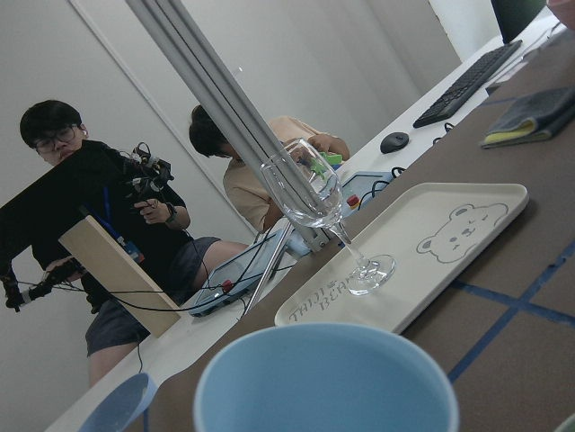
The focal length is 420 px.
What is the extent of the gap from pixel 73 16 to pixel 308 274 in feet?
7.510

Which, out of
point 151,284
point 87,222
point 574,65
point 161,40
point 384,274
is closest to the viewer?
point 384,274

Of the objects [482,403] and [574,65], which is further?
[574,65]

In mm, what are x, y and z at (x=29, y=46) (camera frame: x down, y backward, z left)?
(-902, -2180, 1359)

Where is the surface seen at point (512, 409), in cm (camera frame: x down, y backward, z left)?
(13.0, -28.4, -15.3)

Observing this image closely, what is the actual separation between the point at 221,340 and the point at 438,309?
382mm

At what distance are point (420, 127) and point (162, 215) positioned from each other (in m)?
0.908

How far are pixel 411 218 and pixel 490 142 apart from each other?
6.60 inches

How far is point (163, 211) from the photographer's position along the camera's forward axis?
1.479 m

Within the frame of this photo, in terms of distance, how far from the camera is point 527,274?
1.226 feet

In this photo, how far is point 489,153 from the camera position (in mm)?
611

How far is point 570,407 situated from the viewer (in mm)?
261

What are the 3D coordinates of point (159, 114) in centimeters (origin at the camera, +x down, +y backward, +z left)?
(-59.6, -240.4, 74.0)

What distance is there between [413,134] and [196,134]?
0.772 metres

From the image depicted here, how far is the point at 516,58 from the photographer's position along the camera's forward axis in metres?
1.190

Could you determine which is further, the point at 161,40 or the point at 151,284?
the point at 151,284

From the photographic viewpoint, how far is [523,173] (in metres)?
0.509

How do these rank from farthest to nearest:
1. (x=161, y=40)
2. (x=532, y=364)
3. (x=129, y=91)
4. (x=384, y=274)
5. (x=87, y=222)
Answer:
1. (x=129, y=91)
2. (x=87, y=222)
3. (x=161, y=40)
4. (x=384, y=274)
5. (x=532, y=364)

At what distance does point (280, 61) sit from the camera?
2673mm

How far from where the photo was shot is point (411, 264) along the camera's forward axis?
0.500 meters

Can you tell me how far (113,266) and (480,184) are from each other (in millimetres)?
1016

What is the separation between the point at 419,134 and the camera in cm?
122.3

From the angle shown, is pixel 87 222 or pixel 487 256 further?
pixel 87 222
